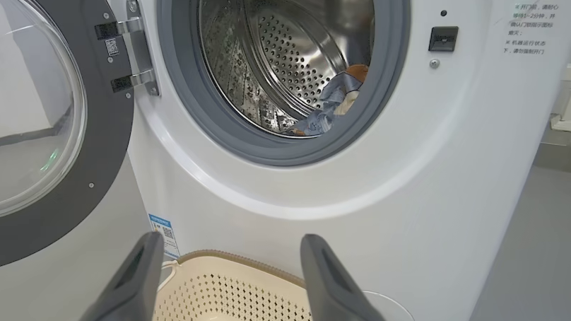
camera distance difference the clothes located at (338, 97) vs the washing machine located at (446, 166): 6.9 inches.
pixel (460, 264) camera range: 16.7 inches.
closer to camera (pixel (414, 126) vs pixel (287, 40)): Pixel (414, 126).
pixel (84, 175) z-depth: 18.1 inches.
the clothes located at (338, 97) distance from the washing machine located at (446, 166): 8.6 inches.
